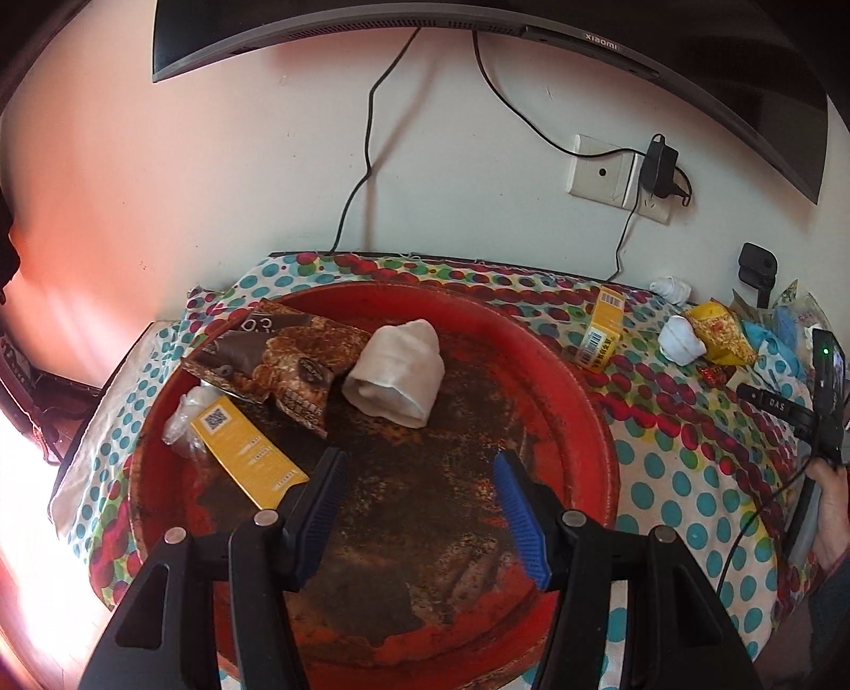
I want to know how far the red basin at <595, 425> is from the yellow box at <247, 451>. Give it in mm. 218 mm
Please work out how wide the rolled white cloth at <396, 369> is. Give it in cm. 6.1 cm
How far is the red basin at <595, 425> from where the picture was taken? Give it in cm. 19.8 cm
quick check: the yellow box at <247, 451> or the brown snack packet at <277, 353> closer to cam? The yellow box
